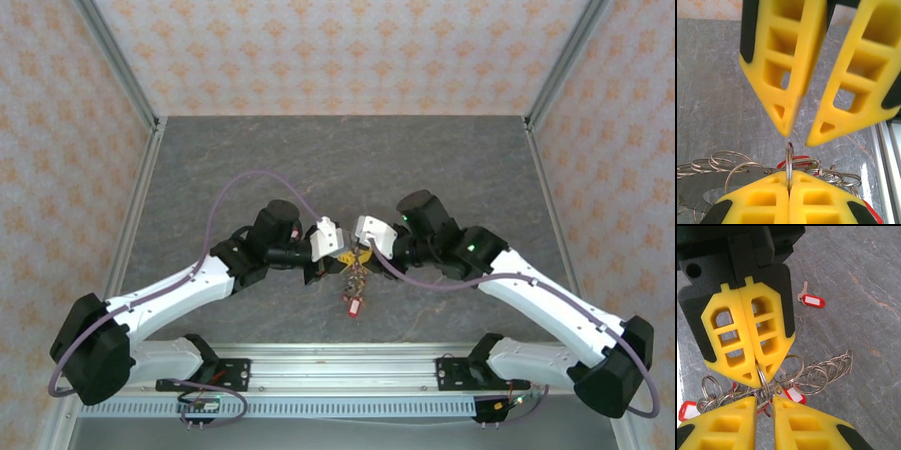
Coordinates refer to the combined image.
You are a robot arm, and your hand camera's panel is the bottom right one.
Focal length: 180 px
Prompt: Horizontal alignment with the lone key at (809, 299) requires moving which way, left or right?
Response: right

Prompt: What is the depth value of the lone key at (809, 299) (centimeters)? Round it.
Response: 36 cm

